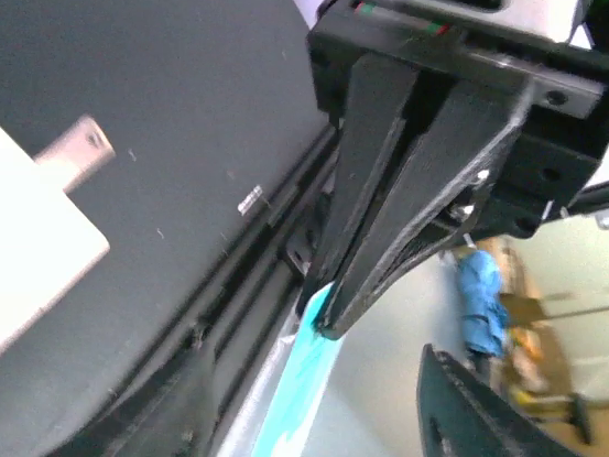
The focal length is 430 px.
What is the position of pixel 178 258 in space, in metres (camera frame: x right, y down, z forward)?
(-0.093, 0.022, 0.325)

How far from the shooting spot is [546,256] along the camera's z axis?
328.1 centimetres

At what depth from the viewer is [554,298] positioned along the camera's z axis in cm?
331.8

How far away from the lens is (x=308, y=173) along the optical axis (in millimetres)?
508

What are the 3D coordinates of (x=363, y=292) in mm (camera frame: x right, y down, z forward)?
(16, 17, 116)

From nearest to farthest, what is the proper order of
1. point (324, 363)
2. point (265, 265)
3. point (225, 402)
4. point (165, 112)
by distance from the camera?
point (324, 363), point (225, 402), point (165, 112), point (265, 265)

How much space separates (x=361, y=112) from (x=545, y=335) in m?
3.876

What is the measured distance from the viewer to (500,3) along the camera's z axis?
0.113 metres

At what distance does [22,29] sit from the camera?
10.90 inches

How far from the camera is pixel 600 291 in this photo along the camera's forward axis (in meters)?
3.143

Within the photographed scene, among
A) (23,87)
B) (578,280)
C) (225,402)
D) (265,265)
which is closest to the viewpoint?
(23,87)

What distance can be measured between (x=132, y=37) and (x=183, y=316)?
0.743ft

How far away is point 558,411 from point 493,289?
3.140 metres

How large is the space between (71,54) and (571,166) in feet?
1.029

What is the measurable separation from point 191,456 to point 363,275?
0.190 feet

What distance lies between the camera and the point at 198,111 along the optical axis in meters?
0.386

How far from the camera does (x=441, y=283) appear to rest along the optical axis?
0.745m

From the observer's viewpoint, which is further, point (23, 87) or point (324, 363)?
point (23, 87)

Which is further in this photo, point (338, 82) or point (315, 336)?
point (338, 82)

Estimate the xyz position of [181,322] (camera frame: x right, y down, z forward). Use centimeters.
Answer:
(-8.8, 6.7, 31.2)

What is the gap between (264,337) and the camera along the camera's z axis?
14.56 inches

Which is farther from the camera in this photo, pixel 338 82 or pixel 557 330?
pixel 557 330

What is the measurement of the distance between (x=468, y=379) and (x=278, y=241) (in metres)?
0.351
